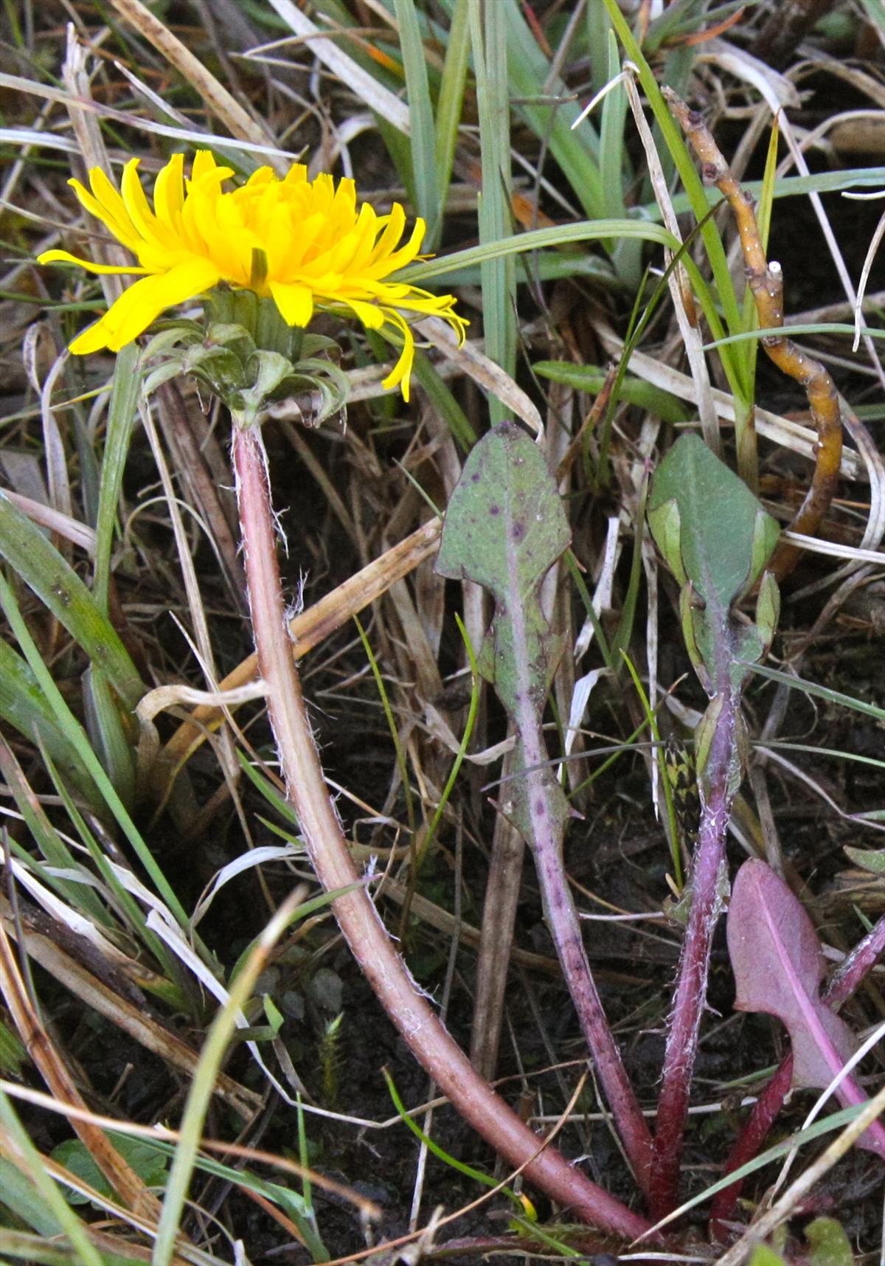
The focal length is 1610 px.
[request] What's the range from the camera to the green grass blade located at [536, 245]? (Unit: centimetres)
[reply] 14.0
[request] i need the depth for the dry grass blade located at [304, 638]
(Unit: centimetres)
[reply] 14.7
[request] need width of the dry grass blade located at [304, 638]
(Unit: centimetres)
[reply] 0.3
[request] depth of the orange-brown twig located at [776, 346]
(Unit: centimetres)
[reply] 14.0
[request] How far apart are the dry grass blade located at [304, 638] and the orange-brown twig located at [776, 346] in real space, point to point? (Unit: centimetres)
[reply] 4.9
